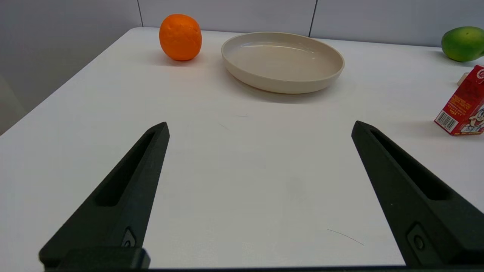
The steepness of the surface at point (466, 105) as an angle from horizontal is 88 deg.
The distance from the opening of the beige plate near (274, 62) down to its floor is 2.8 centimeters.
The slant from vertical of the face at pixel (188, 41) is 4 deg.
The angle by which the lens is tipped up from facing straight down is 49 deg.
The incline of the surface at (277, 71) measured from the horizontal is 1 deg.
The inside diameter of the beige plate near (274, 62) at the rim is 20.1 centimeters.
